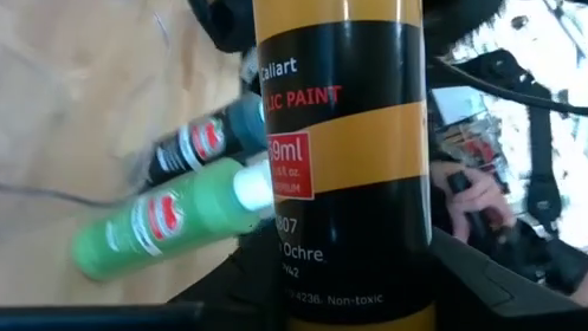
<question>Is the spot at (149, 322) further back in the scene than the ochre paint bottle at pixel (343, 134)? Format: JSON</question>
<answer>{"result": false}</answer>
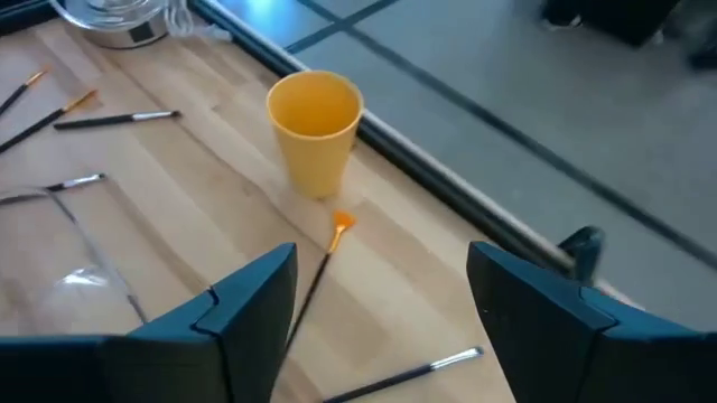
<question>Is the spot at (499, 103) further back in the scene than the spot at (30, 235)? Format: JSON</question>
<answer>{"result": true}</answer>
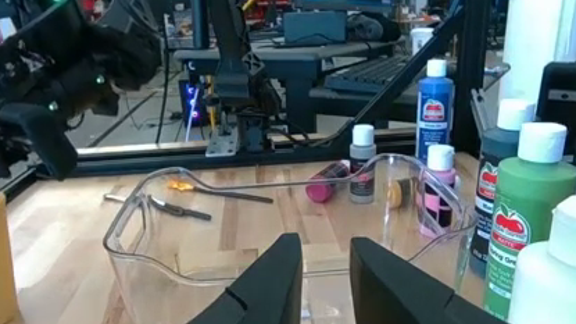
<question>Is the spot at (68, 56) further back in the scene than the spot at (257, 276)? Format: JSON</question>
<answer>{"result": true}</answer>
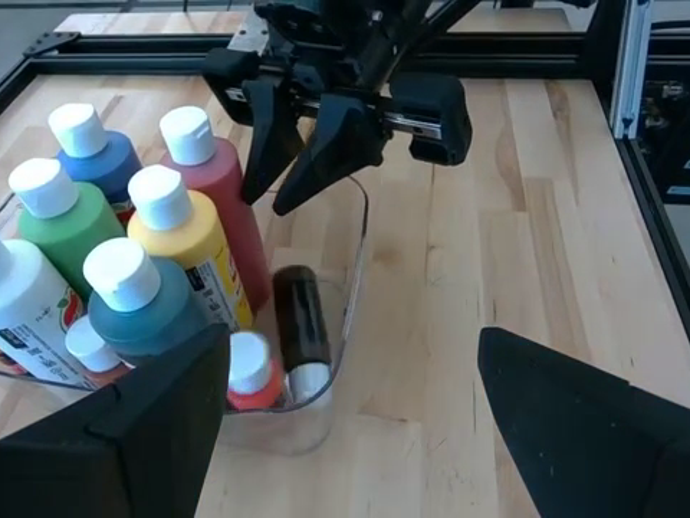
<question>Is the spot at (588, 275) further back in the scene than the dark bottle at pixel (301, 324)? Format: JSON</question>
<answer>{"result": true}</answer>
